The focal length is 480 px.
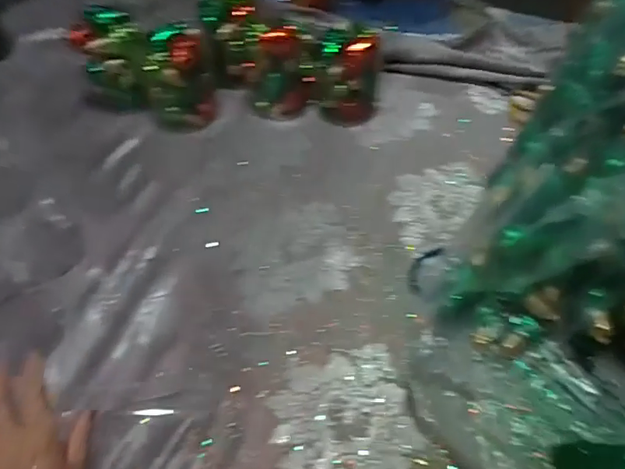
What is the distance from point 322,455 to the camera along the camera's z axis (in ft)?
1.837

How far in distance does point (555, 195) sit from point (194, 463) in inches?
20.51

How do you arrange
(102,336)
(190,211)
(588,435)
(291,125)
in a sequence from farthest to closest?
(291,125)
(190,211)
(102,336)
(588,435)

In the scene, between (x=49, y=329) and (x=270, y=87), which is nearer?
(x=49, y=329)

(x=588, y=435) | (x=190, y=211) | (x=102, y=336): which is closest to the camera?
(x=588, y=435)

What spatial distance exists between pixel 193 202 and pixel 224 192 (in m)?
0.053

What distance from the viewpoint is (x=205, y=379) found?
0.616m

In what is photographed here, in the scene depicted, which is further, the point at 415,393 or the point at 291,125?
the point at 291,125

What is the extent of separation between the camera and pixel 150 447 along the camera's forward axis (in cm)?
56.2

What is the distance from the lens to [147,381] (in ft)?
1.984

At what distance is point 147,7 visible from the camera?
3.795 ft

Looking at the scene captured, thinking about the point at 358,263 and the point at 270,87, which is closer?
the point at 358,263

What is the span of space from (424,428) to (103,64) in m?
0.757

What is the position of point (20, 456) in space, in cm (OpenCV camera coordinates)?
(-21.3, 16.2, 36.1)

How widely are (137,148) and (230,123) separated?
0.165 metres

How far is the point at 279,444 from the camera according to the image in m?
0.567

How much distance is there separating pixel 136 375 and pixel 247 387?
13.9cm

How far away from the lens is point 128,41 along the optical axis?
801mm

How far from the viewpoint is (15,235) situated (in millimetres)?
685

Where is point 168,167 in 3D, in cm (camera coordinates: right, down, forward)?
(-24.0, -11.1, 81.6)

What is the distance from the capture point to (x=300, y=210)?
79.3 centimetres

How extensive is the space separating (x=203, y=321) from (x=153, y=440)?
0.166 m

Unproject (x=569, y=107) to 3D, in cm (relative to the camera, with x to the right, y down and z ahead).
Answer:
(31.4, -15.6, 57.2)
